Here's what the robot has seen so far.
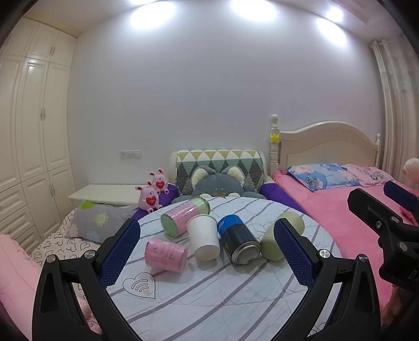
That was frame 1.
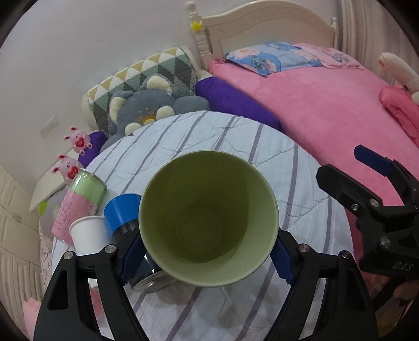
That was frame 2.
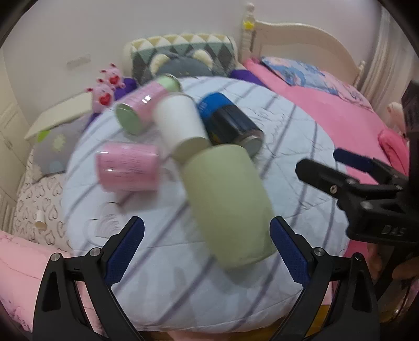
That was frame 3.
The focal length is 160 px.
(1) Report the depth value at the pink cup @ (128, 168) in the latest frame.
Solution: Approx. 15.6 cm
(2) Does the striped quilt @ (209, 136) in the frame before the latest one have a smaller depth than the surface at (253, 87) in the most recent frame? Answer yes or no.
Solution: Yes
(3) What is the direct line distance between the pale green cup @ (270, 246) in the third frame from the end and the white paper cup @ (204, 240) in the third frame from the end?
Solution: Approx. 13.0 cm
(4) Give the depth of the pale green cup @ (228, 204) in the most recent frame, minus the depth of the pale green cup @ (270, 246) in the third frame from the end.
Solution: -14.3 cm
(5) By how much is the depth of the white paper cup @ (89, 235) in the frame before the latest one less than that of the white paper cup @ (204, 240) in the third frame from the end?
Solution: 14.1 cm
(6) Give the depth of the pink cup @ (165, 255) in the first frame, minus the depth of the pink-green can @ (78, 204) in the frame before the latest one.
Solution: 5.5 cm
